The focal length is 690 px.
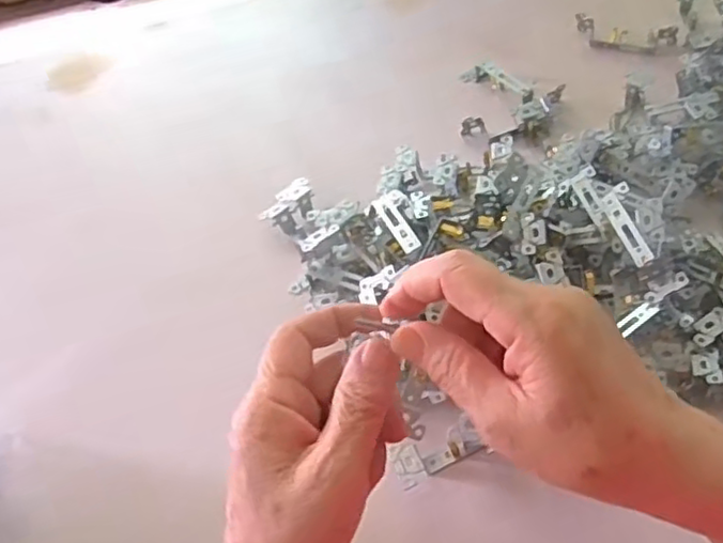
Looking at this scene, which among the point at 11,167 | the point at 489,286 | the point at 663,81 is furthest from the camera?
the point at 11,167

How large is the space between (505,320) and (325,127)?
1.710 feet

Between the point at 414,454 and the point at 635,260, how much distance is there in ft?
0.671

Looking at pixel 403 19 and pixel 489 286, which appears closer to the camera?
pixel 489 286

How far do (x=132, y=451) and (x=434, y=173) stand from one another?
0.396 meters

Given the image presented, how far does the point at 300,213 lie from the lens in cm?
63.8

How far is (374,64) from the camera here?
2.549ft

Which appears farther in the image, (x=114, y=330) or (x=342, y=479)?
(x=114, y=330)

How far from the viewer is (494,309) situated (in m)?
0.278

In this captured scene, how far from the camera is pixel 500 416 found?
277mm

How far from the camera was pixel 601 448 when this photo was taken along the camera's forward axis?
25.8cm

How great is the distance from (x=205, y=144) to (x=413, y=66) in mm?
234

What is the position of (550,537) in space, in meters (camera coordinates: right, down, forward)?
(0.125, 0.176, 0.438)

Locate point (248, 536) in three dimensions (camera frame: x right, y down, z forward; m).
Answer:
(-0.044, 0.110, 0.302)

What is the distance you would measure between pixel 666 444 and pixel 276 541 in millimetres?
164

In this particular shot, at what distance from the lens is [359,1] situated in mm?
810

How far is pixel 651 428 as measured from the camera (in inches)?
10.13

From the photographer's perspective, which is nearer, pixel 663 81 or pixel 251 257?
pixel 663 81

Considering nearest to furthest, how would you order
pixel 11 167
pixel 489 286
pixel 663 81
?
pixel 489 286
pixel 663 81
pixel 11 167

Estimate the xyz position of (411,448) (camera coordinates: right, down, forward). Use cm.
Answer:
(3.6, 12.0, 47.1)

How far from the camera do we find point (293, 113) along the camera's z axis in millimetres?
760

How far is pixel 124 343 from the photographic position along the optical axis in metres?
0.734

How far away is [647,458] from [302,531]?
0.144 metres
